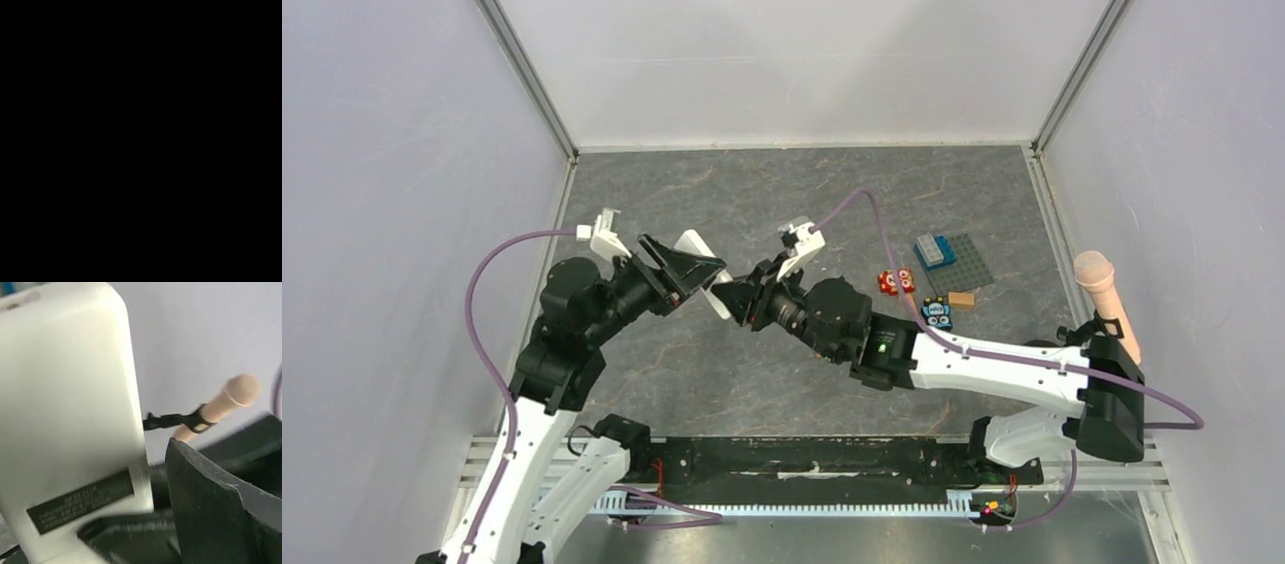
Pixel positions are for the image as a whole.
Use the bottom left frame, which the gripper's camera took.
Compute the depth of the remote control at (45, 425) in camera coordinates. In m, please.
0.111 meters
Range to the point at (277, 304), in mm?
810 millimeters
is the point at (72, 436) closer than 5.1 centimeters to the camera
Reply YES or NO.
NO
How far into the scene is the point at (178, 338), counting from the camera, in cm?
88.2 centimeters
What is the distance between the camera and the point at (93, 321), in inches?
3.8 inches
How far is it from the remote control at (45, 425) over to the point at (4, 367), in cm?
2.3 centimeters
